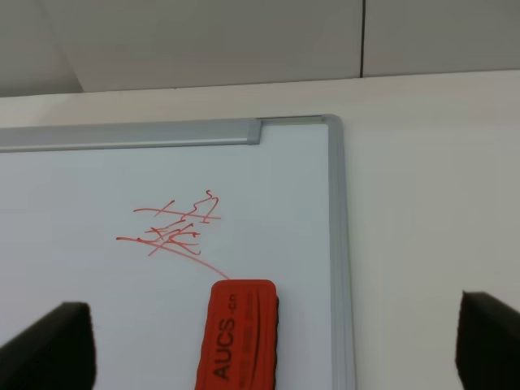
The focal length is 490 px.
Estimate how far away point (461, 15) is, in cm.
60.5
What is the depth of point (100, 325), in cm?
43.3
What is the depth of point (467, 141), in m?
0.54
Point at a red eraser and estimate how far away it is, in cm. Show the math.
Location: (237, 333)
Edges: (204, 333), (276, 336)
Size in the image = √((276 - 204)² + (336 - 333)²) = 72 px
Physical size ≈ 5.7 cm
Depth = focal length · physical size / size in the image = 490 · 5.7 / 72 = 38.8 cm
